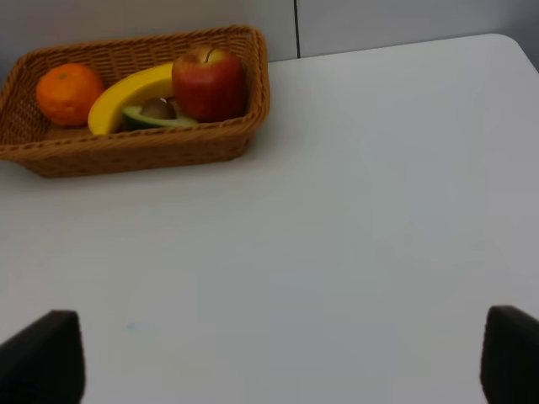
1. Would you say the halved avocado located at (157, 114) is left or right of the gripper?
Left
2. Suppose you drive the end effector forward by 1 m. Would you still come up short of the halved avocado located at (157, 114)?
No
